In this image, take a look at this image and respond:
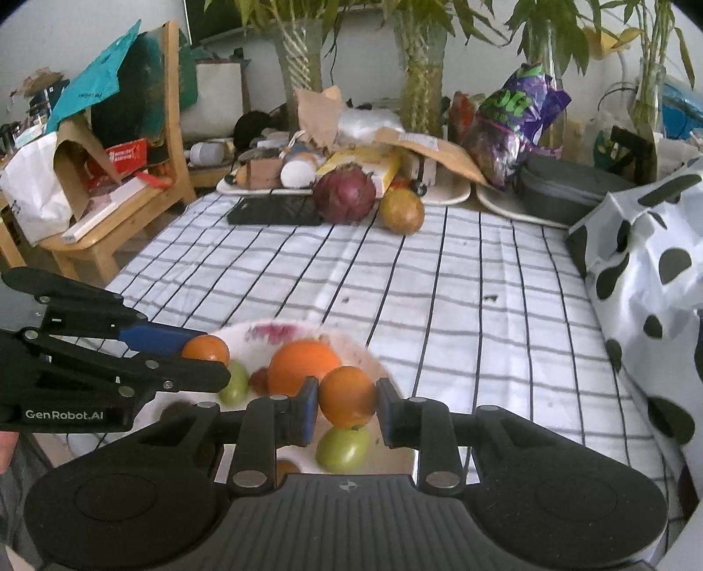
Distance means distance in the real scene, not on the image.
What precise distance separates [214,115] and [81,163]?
472 mm

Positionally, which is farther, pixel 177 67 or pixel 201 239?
pixel 177 67

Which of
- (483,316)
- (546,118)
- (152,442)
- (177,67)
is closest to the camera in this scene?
(152,442)

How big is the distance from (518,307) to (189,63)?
3.541 feet

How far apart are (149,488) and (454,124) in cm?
92.7

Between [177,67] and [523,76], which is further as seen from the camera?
[177,67]

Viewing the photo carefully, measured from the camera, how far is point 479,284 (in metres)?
0.32

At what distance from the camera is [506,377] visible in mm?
238

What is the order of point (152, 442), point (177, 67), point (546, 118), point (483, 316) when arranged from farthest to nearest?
point (177, 67) → point (546, 118) → point (483, 316) → point (152, 442)

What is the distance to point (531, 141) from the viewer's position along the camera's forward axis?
391 millimetres

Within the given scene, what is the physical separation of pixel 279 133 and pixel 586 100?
0.96 meters

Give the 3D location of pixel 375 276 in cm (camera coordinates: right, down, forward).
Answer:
(2.9, -3.0, 34.1)

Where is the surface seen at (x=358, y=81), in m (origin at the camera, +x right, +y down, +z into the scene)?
(0.038, -0.756, 0.920)

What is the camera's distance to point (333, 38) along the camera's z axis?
0.84 meters

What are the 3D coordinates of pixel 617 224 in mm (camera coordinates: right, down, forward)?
(310, -93, 273)

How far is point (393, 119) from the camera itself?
0.53 m

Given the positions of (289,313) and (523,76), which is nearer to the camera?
(289,313)

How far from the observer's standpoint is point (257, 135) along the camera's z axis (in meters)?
0.85

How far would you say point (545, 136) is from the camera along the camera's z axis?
0.44 metres

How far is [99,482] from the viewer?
0.04 metres

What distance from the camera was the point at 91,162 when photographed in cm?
75.4

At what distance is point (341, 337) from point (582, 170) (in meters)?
0.43

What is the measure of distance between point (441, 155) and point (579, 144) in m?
0.36
